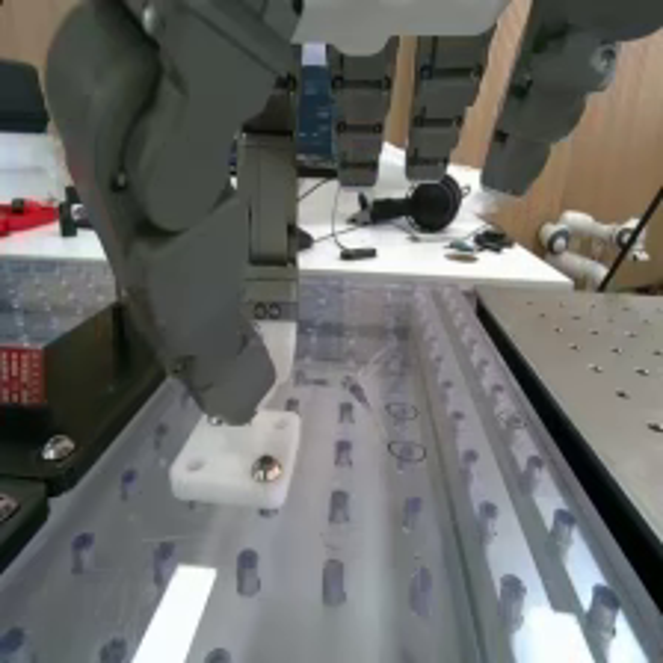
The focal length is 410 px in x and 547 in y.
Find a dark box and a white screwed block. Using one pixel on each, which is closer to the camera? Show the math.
Dark box: at (93, 371), depth ≈ 18.7 cm
White screwed block: at (229, 472), depth ≈ 13.5 cm
Compare the depths: 13.5 < 18.7
Closer: white screwed block
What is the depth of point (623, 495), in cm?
14.5
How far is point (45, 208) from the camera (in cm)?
87.0
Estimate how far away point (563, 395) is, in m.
0.201
